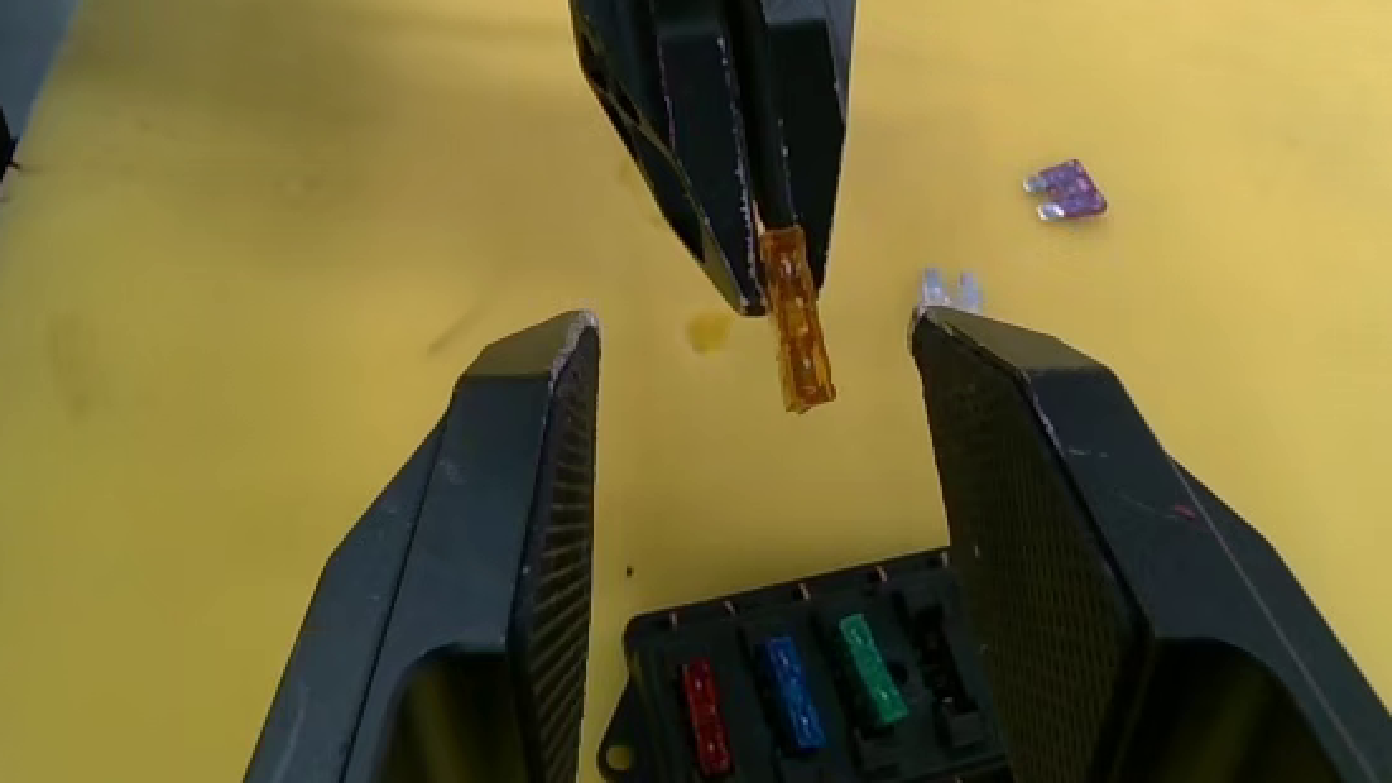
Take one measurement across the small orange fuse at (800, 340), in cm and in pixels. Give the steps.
True span: about 2.0 cm
Opposite edges: (781, 228), (811, 405)
Span in pixels = sqrt((811 - 781)^2 + (405 - 228)^2) = 180 px
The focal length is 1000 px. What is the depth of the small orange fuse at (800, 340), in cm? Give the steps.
Depth = focal length * true span / span in pixels = 1000 * 2.0 / 180 = 11.1 cm
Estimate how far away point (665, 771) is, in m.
0.180
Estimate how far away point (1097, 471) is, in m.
0.068
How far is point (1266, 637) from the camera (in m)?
0.059
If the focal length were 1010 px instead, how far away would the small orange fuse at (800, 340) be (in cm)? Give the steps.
Depth = focal length * true span / span in pixels = 1010 * 2.0 / 180 = 11.2 cm
